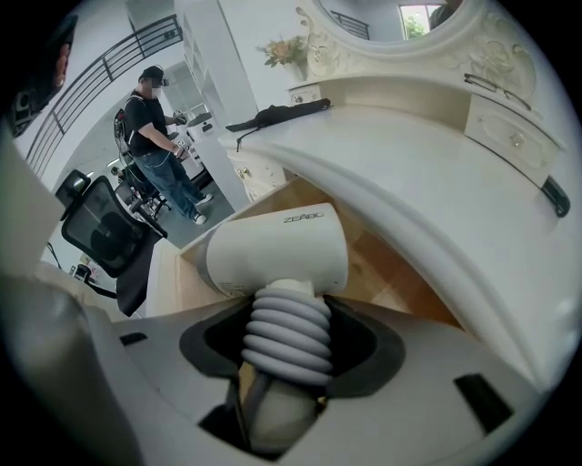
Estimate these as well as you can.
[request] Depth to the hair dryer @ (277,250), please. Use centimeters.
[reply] 8.2cm
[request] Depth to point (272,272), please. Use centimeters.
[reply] 8.3cm
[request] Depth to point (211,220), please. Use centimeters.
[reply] 146.7cm
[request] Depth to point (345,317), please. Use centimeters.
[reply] 6.3cm
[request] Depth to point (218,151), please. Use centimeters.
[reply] 96.2cm
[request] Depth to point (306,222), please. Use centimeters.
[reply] 8.4cm
